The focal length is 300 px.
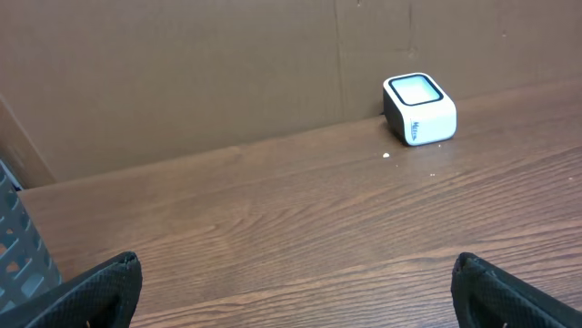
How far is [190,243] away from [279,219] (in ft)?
0.387

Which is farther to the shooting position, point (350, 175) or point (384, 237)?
point (350, 175)

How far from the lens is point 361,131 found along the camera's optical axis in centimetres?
57.6

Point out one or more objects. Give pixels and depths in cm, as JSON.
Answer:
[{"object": "cardboard wall", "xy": [182, 74], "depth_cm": 57.1}]

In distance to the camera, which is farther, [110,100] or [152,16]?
[110,100]

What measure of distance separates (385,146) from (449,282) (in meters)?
0.280

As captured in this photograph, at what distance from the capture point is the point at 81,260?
0.382 meters

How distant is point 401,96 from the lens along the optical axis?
1.660 ft

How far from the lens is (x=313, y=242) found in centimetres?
34.2

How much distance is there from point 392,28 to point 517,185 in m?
0.360

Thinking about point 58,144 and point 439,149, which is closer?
point 439,149

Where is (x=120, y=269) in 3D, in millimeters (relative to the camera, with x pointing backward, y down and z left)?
(-84, 30, 49)

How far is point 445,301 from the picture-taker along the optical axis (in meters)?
0.254

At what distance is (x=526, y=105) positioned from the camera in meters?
0.557

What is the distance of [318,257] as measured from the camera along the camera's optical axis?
1.054 feet

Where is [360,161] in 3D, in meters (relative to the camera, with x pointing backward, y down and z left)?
(-0.481, -0.005, -0.111)

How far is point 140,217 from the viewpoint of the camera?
0.449m

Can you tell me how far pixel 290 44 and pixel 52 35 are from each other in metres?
0.426
